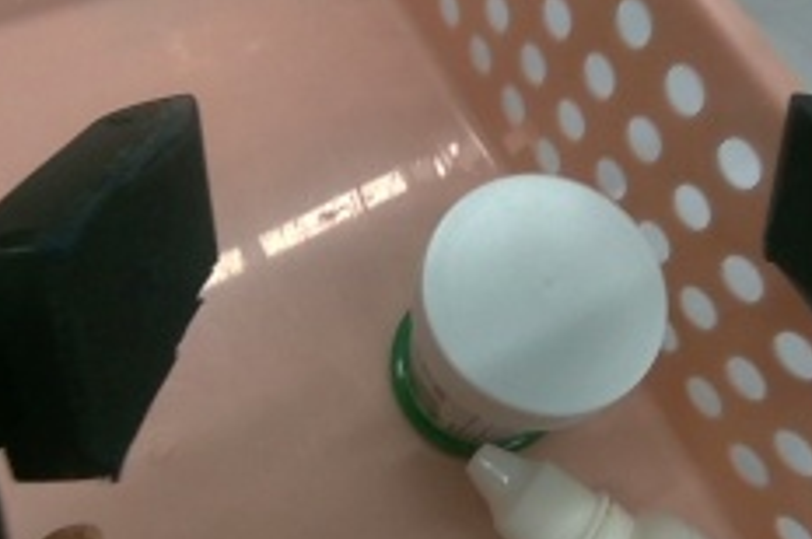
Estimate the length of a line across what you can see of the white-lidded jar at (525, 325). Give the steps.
Physical size ≈ 3.8 cm
Edges: (463, 200), (574, 422)
Apparent size = √((574 − 463)² + (422 − 200)²) = 248 px
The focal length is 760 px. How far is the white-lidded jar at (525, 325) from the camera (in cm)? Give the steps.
Distance = focal length × physical size / apparent size = 760 × 3.8 / 248 = 11.6 cm
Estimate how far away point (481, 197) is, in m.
0.124
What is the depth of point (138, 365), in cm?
8.0
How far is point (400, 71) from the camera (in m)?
0.197
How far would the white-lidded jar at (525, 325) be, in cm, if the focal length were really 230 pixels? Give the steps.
Distance = focal length × physical size / apparent size = 230 × 3.8 / 248 = 3.5 cm
